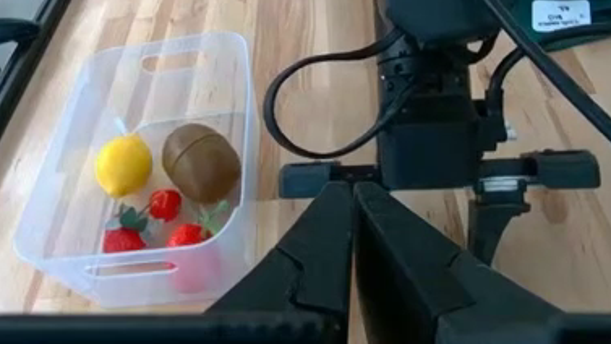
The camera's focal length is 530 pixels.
From which side should air be blown at the brown fruit at column 198, row 156 to move it away from the photo's middle, right or left?

Right

Suppose you trimmed away the left half of the picture. Would most of the brown fruit at column 198, row 156 remain?

No

Would a small pan to the right move the lemon at column 125, row 156 closer to the edge of the picture?

Yes

In normalised coordinates running from -1 at the left edge to +1 at the right edge, is the lemon at column 125, row 156's horizontal coordinate positive or negative?

Negative

